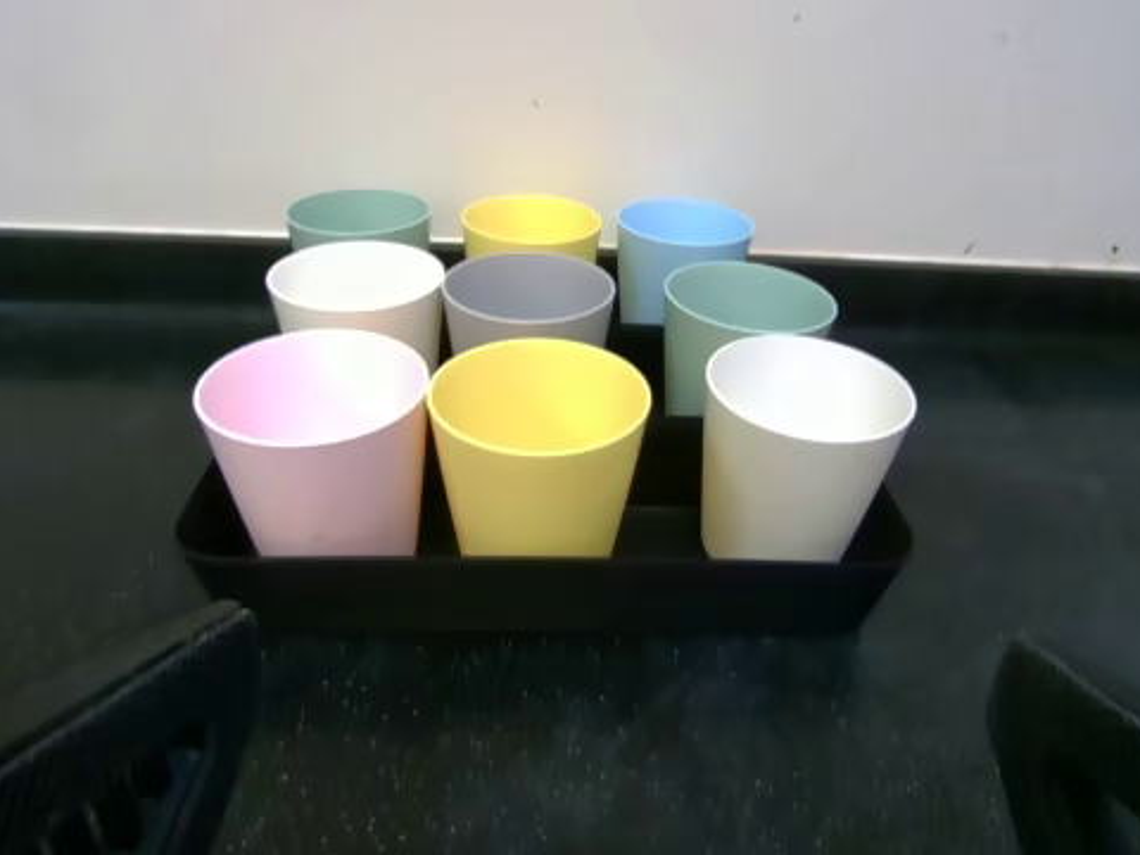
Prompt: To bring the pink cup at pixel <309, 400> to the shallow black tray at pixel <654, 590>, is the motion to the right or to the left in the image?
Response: Right.

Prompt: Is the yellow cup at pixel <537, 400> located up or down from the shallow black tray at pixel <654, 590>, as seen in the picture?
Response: Up.

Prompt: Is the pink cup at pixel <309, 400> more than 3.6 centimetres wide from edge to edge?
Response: Yes.

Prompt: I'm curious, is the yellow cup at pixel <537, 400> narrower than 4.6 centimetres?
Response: No.

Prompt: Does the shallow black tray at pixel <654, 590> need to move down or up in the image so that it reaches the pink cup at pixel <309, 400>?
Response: Up.

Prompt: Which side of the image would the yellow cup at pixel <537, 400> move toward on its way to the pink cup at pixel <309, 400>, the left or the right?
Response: Left.

